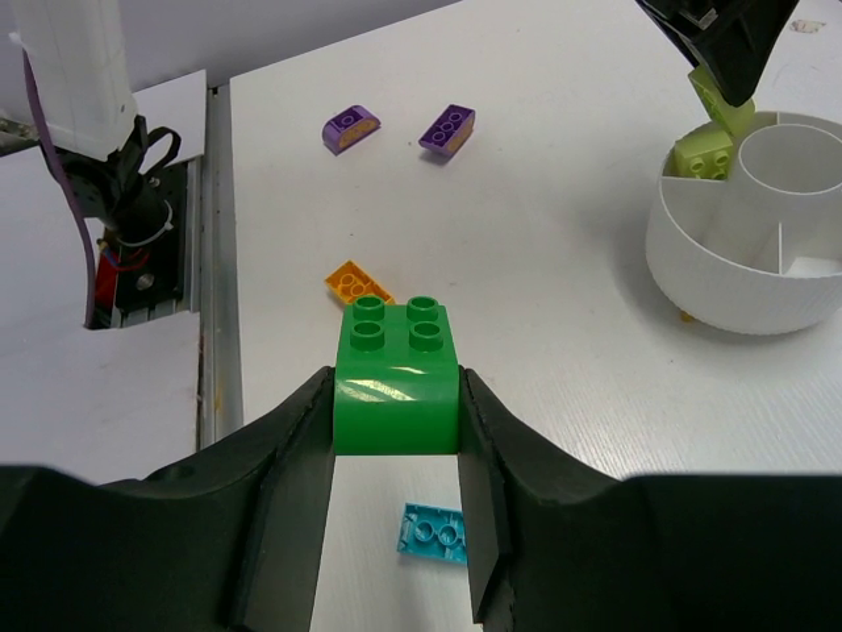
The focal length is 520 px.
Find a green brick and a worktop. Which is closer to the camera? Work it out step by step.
Green brick: pixel (396, 410), depth ≈ 12.7 cm
Worktop: pixel (553, 198), depth ≈ 49.3 cm
Compare the depths: 12.7 < 49.3
Closer to the camera: green brick
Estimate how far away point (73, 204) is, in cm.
47.9
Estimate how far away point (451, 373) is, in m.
0.135
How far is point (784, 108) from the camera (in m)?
0.492
